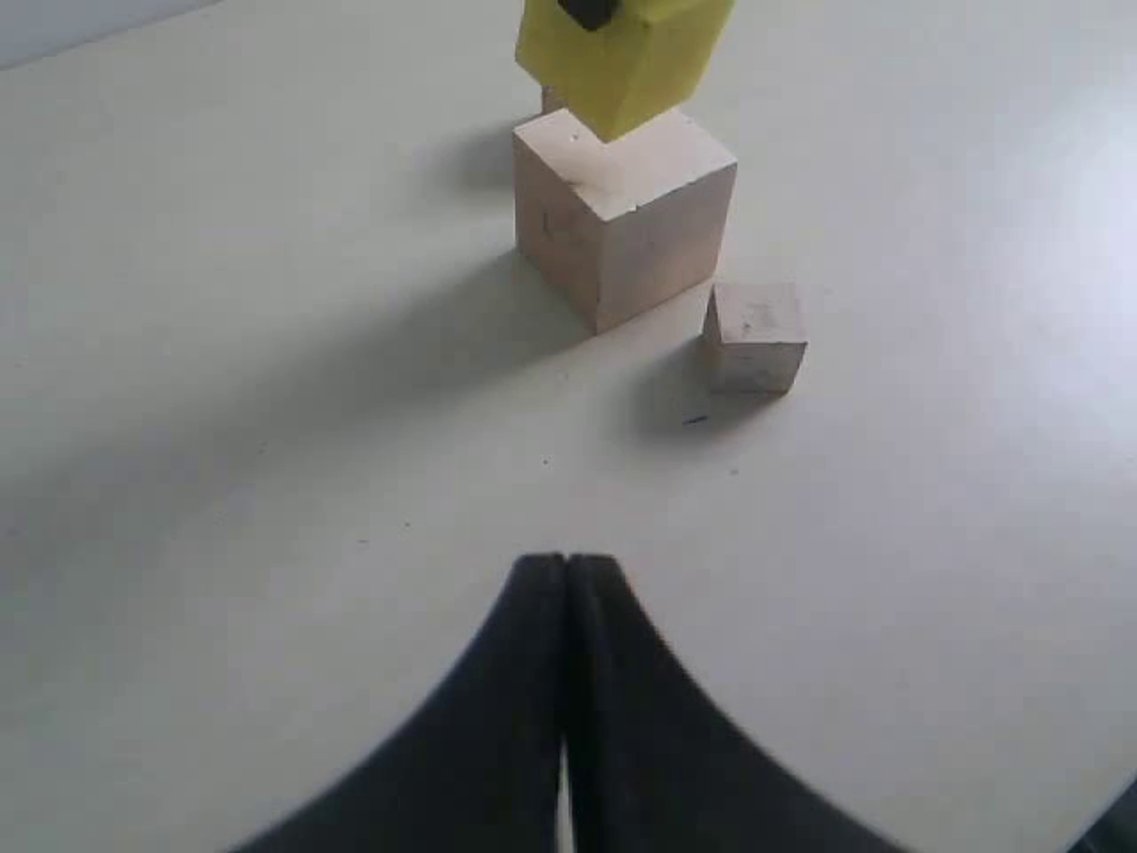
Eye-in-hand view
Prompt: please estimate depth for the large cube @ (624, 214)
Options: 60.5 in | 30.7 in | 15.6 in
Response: 15.6 in

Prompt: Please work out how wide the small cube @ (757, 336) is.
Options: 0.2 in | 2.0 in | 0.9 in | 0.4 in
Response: 2.0 in

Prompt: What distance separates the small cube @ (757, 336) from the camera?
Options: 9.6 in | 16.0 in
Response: 16.0 in

